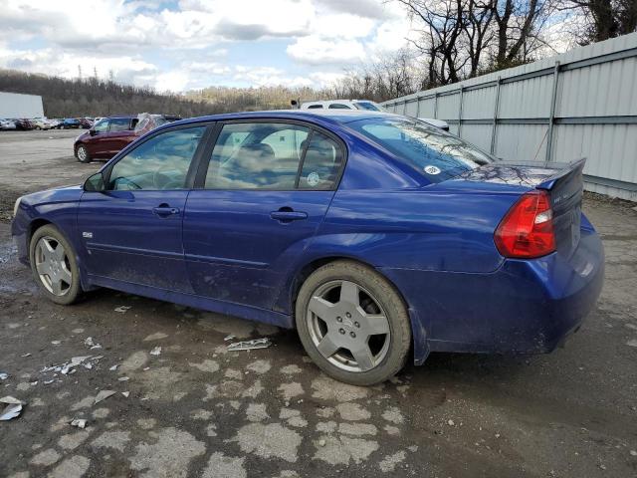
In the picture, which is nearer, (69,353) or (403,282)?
(403,282)

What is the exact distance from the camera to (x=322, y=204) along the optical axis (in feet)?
9.68

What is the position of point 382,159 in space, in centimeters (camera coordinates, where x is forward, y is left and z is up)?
(291, -36, 44)

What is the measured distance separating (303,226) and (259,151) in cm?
69

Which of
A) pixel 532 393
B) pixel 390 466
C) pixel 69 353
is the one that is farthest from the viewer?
pixel 69 353

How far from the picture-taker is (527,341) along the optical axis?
8.37ft

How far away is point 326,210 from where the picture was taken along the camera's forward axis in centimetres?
292

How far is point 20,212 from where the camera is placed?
463 centimetres

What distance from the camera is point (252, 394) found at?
9.76 feet

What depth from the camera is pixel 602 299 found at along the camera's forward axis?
4352 millimetres

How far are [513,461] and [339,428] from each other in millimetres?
825

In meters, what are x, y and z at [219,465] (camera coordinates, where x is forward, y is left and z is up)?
(2.37, 0.45, -1.03)

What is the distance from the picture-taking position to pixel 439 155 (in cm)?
321

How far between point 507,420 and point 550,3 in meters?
22.7

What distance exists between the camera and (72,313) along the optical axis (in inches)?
170

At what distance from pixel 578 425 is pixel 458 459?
72 centimetres

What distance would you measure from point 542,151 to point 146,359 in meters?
9.59

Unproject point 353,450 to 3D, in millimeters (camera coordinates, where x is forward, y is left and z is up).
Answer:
(2457, -167, -1001)

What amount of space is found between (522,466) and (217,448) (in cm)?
141

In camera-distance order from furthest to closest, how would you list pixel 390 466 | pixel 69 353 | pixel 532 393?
pixel 69 353
pixel 532 393
pixel 390 466

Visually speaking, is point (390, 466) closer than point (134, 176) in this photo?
Yes

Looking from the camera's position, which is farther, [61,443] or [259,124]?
[259,124]

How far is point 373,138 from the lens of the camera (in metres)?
3.05
